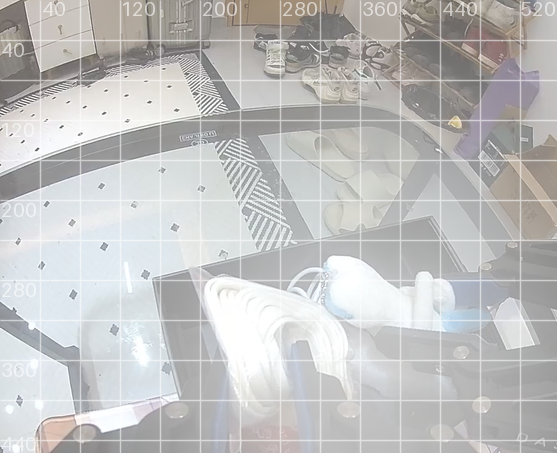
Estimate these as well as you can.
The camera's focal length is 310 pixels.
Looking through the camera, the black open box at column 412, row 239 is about 19.3 cm away.
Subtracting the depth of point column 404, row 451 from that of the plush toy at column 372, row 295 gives 7.3 cm.
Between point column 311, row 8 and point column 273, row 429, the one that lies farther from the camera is point column 311, row 8.
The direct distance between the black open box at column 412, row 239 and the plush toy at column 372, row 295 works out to 8.2 cm.
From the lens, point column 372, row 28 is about 178.1 cm away.
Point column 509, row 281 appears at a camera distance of 12.4 cm.
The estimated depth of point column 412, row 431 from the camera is 6.4 cm.
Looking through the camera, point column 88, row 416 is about 13.6 cm away.
